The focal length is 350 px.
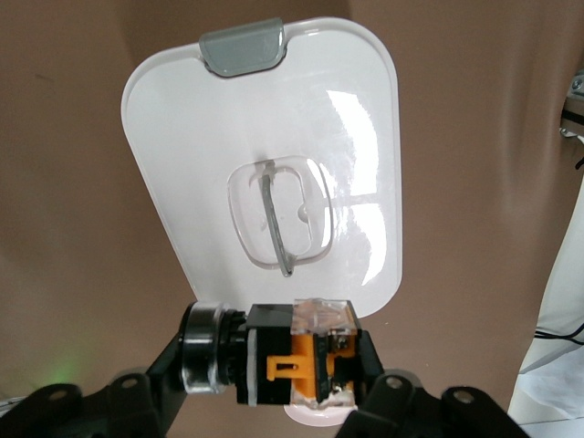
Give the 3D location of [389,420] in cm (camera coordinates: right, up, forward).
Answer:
(2.4, -5.0, 8.8)

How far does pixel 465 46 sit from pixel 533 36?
7.9cm

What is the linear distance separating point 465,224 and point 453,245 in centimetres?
4.2

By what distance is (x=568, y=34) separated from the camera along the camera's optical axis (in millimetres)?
416

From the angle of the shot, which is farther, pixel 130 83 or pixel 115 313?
pixel 115 313

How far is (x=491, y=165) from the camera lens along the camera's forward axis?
1.631 feet

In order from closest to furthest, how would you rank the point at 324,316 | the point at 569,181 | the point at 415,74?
the point at 324,316
the point at 415,74
the point at 569,181

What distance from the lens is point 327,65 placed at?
27.7 cm

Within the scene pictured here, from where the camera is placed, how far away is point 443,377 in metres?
0.753

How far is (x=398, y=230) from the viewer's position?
1.212ft

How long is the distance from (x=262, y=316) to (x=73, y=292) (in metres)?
0.575

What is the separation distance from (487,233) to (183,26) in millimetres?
518

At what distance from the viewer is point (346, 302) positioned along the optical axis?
0.496ft

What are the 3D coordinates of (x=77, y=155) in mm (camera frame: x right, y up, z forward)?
(-286, 89, 461)

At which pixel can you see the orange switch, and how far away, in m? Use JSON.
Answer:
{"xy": [306, 365], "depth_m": 0.123}

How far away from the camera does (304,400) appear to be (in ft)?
0.410

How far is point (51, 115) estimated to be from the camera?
0.434 metres

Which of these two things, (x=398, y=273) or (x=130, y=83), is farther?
(x=398, y=273)
